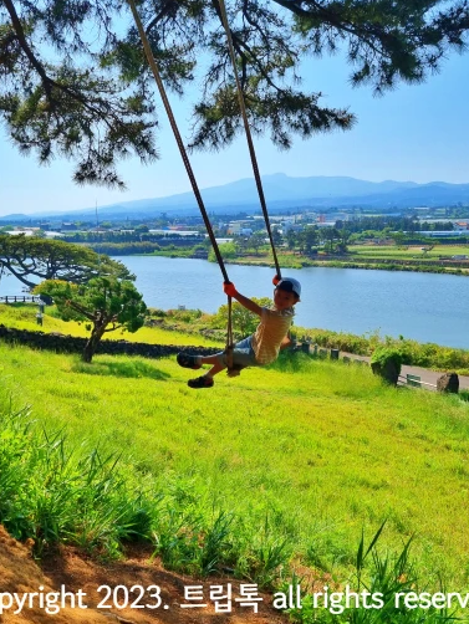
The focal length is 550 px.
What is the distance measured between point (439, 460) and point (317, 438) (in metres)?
1.64

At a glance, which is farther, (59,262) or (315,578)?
(59,262)

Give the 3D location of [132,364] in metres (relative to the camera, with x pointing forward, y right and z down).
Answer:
(12.81, -2.38, 1.24)

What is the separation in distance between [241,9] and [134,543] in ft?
13.5

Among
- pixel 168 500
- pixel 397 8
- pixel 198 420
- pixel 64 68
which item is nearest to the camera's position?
pixel 168 500

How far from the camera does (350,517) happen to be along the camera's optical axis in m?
4.64

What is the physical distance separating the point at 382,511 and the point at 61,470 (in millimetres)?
3432

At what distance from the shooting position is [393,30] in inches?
158

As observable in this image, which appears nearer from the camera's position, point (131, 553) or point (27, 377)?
point (131, 553)

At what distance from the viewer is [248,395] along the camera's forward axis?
10.2m

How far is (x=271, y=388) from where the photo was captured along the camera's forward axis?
12307 mm

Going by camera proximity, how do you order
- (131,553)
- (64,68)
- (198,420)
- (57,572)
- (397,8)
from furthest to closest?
(198,420) > (64,68) > (397,8) > (131,553) > (57,572)

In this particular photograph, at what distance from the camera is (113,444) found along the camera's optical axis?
16.1 feet

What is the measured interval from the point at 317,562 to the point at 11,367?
20.7 feet

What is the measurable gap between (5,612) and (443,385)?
14645 millimetres

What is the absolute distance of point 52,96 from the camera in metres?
4.85

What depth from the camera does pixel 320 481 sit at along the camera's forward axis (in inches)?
223

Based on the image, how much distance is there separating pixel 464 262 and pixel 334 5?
60.4 meters

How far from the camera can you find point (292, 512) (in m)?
3.91

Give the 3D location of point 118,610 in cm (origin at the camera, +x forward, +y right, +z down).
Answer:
(188, -39, 102)

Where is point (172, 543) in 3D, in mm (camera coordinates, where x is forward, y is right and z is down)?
(2379, -268, 1001)

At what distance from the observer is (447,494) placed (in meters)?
6.11

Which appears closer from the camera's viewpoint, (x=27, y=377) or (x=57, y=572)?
(x=57, y=572)
